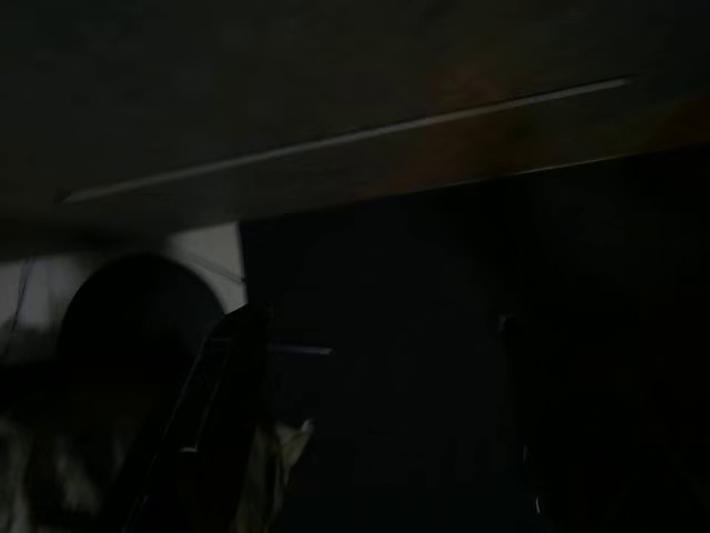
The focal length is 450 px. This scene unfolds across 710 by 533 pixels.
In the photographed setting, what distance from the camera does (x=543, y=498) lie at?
0.078 m

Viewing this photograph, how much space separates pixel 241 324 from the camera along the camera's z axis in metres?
0.090

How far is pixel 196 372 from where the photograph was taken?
76mm

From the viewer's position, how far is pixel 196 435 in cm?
6.5

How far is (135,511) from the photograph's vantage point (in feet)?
0.190
